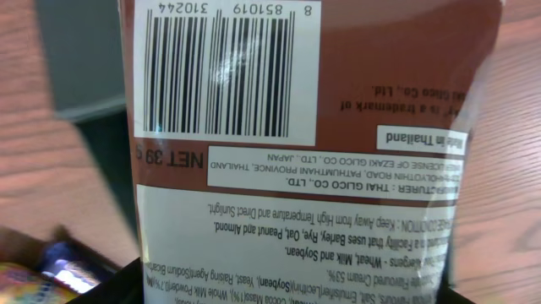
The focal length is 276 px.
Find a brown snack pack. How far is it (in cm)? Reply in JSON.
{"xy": [339, 127], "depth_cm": 5.3}
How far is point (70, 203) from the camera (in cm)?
23.6
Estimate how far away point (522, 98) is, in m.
0.231
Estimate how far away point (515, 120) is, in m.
0.237
